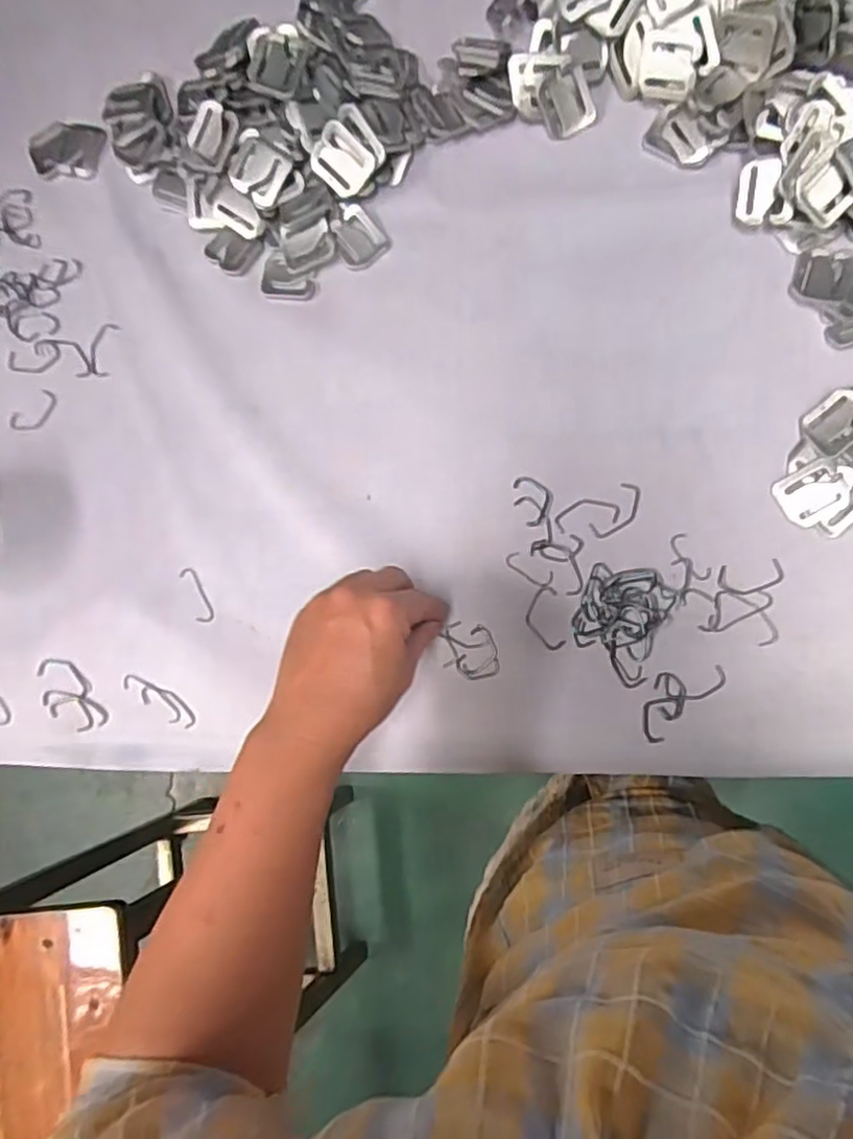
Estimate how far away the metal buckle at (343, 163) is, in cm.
47.1
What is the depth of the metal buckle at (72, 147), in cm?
52.3
